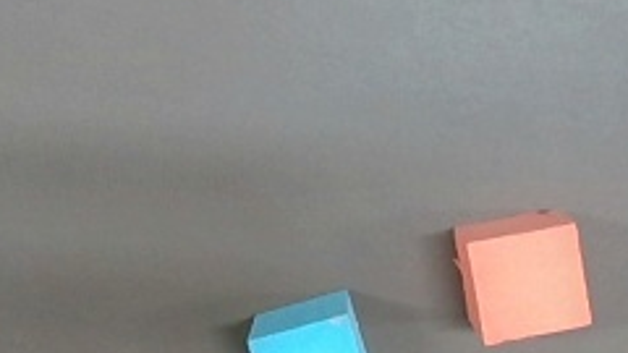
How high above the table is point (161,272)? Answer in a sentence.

It's 0 mm up.

